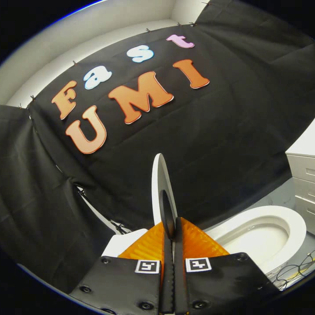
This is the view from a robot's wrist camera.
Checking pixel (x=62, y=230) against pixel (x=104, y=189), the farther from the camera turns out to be pixel (x=104, y=189).
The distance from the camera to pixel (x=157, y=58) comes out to 85 centimetres.
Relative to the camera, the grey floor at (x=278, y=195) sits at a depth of 85 centimetres.
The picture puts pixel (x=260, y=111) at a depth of 86 centimetres.
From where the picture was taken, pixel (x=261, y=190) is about 97 centimetres away.
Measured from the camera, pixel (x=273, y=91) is 78 centimetres away.
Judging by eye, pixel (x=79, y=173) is 105 centimetres from the camera.
